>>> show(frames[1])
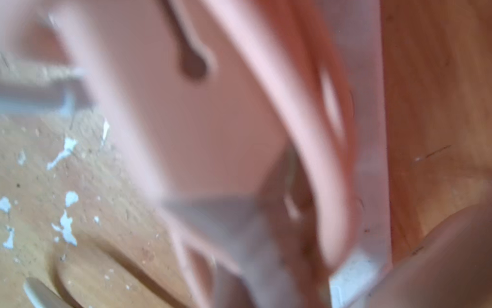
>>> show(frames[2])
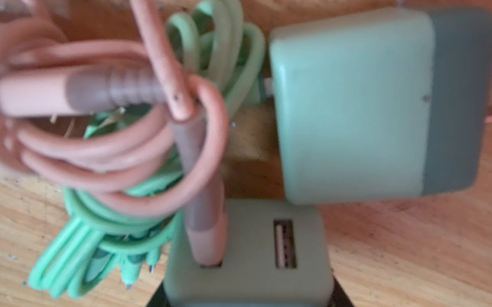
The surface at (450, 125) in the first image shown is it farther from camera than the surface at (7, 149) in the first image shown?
No
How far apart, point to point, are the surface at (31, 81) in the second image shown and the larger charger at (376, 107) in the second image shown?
2.7in
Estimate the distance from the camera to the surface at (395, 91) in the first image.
5.2in
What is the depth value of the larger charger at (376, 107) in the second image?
2.5in
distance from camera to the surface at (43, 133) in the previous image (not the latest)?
6.5in
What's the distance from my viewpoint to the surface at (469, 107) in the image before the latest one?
5.2in
